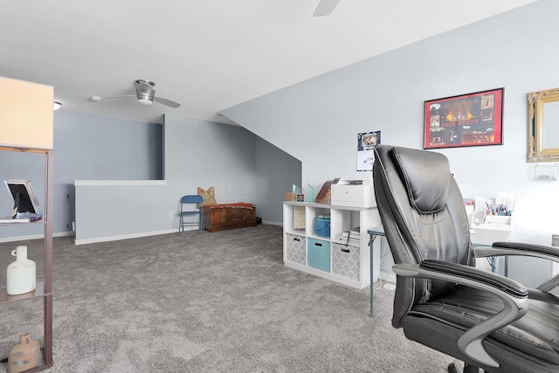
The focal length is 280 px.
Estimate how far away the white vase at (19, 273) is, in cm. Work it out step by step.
Edge pixels: (21, 245), (21, 294)
Physical span ≈ 26.9 cm
Apparent span = 294 - 245 = 49 px
Distance = focal length × physical span / apparent span = 280 × 26.9 / 49 = 153.7 cm
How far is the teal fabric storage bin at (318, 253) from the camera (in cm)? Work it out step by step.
Edge pixels: (318, 239), (318, 269)
Physical span ≈ 33.2 cm
Apparent span = 269 - 239 = 30 px
Distance = focal length × physical span / apparent span = 280 × 33.2 / 30 = 309.9 cm
